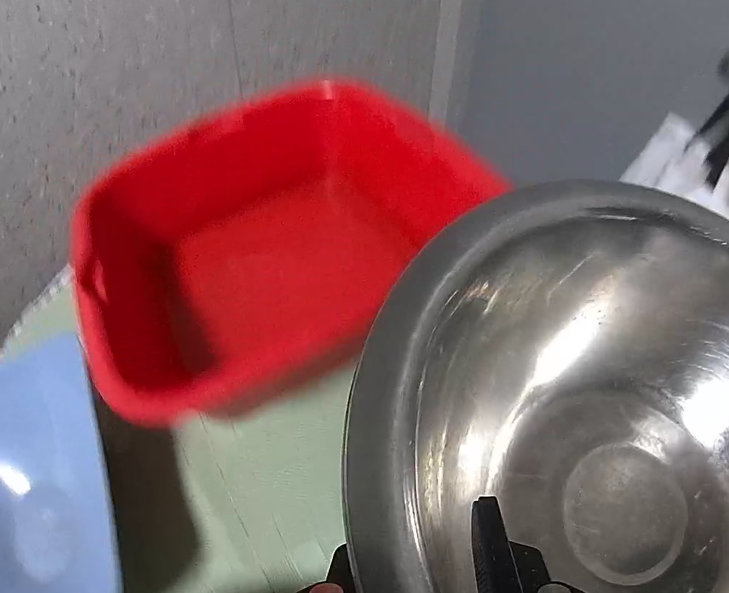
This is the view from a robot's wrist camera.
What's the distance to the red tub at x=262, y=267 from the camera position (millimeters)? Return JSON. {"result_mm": 397}
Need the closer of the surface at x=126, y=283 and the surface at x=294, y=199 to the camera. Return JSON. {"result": "surface at x=126, y=283"}
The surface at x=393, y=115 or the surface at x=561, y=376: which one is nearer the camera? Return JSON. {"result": "surface at x=561, y=376"}
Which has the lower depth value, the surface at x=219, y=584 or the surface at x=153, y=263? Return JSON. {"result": "surface at x=219, y=584"}
